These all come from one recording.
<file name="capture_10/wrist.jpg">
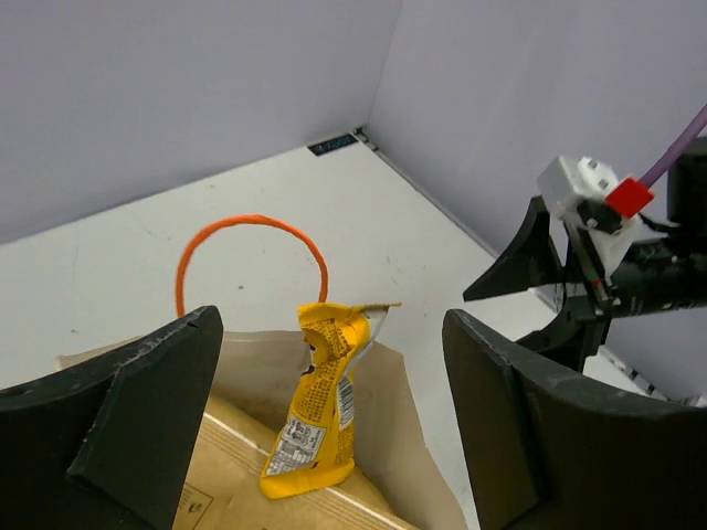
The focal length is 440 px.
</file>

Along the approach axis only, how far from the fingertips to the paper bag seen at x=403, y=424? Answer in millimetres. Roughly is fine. about 17 mm
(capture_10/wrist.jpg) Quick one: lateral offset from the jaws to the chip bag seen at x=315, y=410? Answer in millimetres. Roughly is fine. 11 mm left
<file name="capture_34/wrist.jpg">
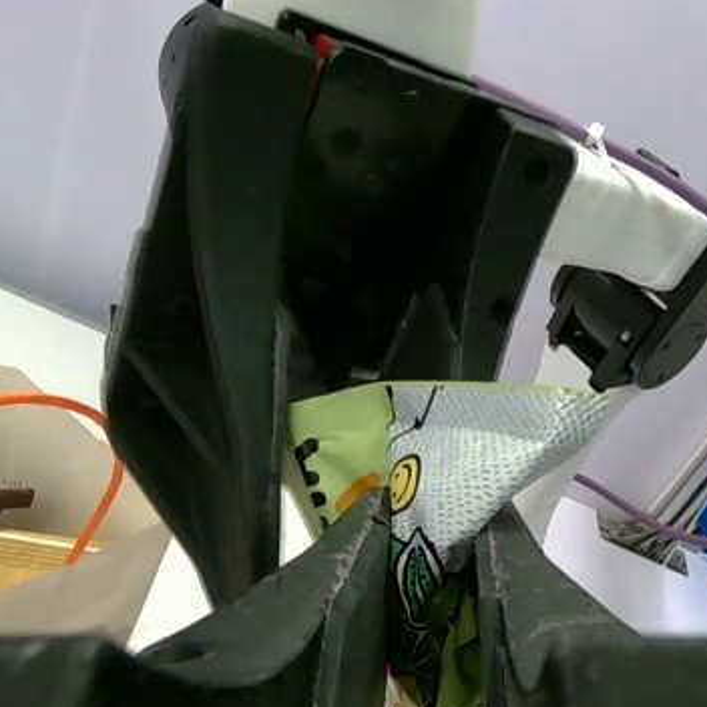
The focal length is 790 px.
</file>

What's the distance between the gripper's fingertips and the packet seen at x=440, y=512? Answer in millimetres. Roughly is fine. about 25 mm
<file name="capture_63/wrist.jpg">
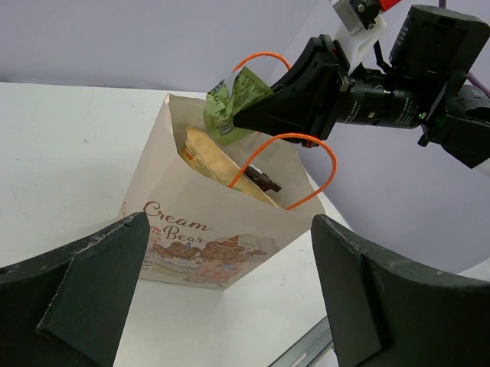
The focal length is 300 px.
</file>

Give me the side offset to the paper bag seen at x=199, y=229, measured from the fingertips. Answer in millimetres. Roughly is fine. 45 mm left
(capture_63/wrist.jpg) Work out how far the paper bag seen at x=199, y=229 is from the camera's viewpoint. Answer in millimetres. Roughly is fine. about 378 mm
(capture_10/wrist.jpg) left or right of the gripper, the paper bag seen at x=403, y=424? right
